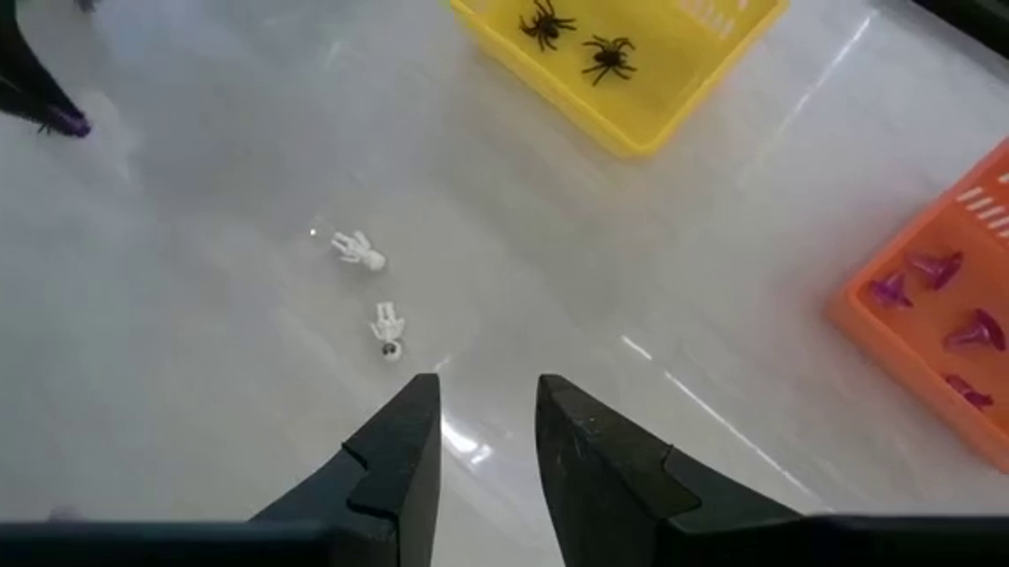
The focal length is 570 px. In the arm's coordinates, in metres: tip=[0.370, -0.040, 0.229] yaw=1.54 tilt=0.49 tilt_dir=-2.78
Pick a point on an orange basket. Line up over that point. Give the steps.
Orange basket: pixel (922, 306)
Going straight down, the gripper lands at: (543, 379)
Offset right in the picture ≈ 0.206 m
Offset up in the picture ≈ 0.040 m
Picture right, in the arm's axes = (cos(yaw), sin(yaw)) = (cos(1.54), sin(1.54)) = (0.031, 1.000)
Picture up, in the arm's axes = (-sin(yaw), cos(yaw)) = (-1.000, 0.031)
Move = offset right × picture right + offset up × picture up = 0.206 × (0.031, 1.000) + 0.040 × (-1.000, 0.031) = (-0.034, 0.207) m
Goal = tip + move = (0.370, -0.040) + (-0.034, 0.207) = (0.336, 0.167) m
Distance to move = √((-0.034)² + 0.207²) = 0.210 m
Lined up to begin with (within 0.02 m)? 0.210 ≥ 0.02, so no
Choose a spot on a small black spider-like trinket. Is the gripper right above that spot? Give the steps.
Small black spider-like trinket: pixel (545, 27)
Going straight down, the gripper lands at: (543, 379)
Offset right in the picture ≈ 0.005 m
Offset up in the picture ≈ 0.214 m
Picture right, in the arm's axes = (cos(yaw), sin(yaw)) = (cos(1.54), sin(1.54)) = (0.031, 1.000)
Picture up, in the arm's axes = (-sin(yaw), cos(yaw)) = (-1.000, 0.031)
Move = offset right × picture right + offset up × picture up = 0.005 × (0.031, 1.000) + 0.214 × (-1.000, 0.031) = (-0.214, 0.012) m
Goal = tip + move = (0.370, -0.040) + (-0.214, 0.012) = (0.156, -0.028) m
Distance to move = √((-0.214)² + 0.012²) = 0.214 m
Lined up (within 0.02 m)? 0.214 ≥ 0.02, so no
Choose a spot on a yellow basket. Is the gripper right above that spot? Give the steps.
Yellow basket: pixel (692, 35)
Going straight down, the gripper lands at: (543, 379)
Offset right in the picture ≈ 0.091 m
Offset up in the picture ≈ 0.201 m
Picture right, in the arm's axes = (cos(yaw), sin(yaw)) = (cos(1.54), sin(1.54)) = (0.031, 1.000)
Picture up, in the arm's axes = (-sin(yaw), cos(yaw)) = (-1.000, 0.031)
Move = offset right × picture right + offset up × picture up = 0.091 × (0.031, 1.000) + 0.201 × (-1.000, 0.031) = (-0.198, 0.097) m
Goal = tip + move = (0.370, -0.040) + (-0.198, 0.097) = (0.172, 0.057) m
Distance to move = √((-0.198)² + 0.097²) = 0.220 m
Lined up (within 0.02 m)? 0.220 ≥ 0.02, so no
